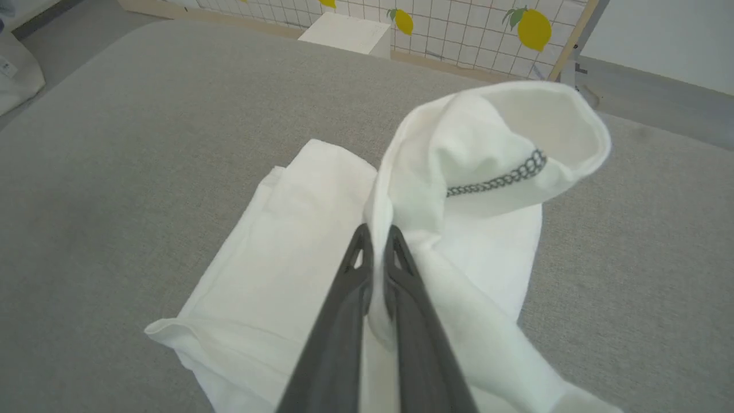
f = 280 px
Question: Would point (430, 22) be farther from the viewpoint than point (627, 355)?
A) Yes B) No
Answer: A

Question: Checking: how far is point (565, 241) from my camera right now?
A) 22 cm B) 7 cm C) 13 cm D) 4 cm
Answer: A

Question: Say the depth of point (262, 106).
A) 32 cm B) 65 cm
Answer: A

